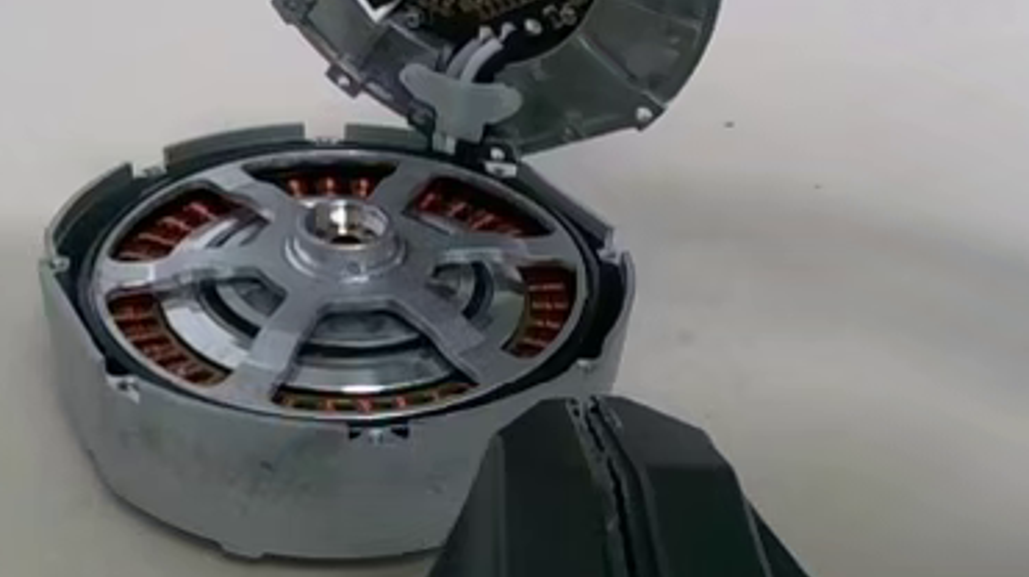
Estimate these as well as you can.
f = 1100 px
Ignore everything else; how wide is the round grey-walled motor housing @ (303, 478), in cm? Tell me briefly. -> It's about 8.4cm across.
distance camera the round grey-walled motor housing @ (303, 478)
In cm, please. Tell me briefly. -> 14.8cm or so.
